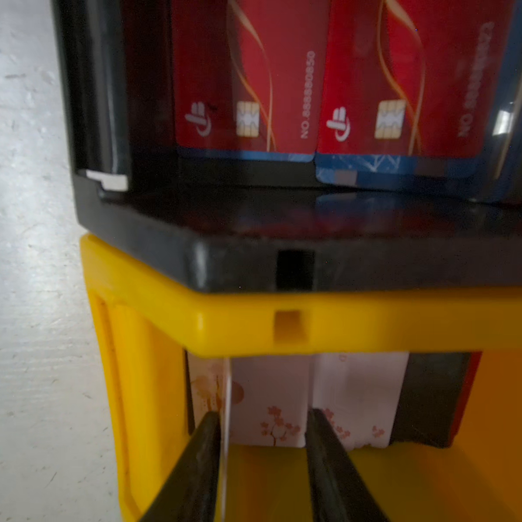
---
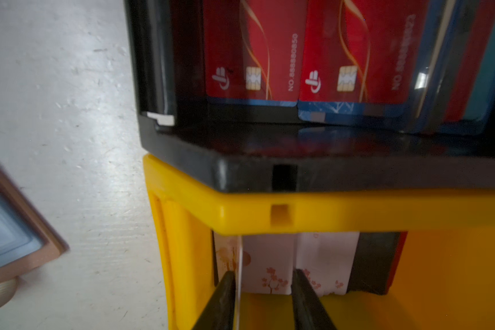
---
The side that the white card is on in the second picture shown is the right.
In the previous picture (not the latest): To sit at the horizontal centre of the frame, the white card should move left.
